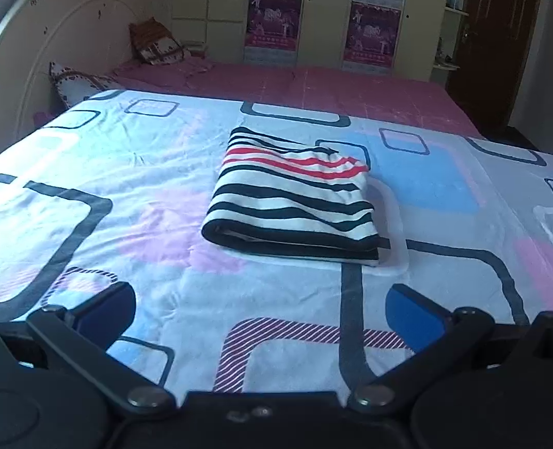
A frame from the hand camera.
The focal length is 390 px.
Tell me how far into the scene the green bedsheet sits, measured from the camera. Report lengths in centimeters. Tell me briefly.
I can't see the green bedsheet here.
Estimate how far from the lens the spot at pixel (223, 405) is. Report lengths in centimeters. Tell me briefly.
Maybe 6 centimeters.
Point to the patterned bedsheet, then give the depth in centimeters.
(14, 206), 45 centimeters
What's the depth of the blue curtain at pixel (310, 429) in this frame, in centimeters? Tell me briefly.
I don't see a blue curtain.
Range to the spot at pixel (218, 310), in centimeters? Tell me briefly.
Around 38 centimeters.
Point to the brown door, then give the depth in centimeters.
(504, 26), 280 centimeters
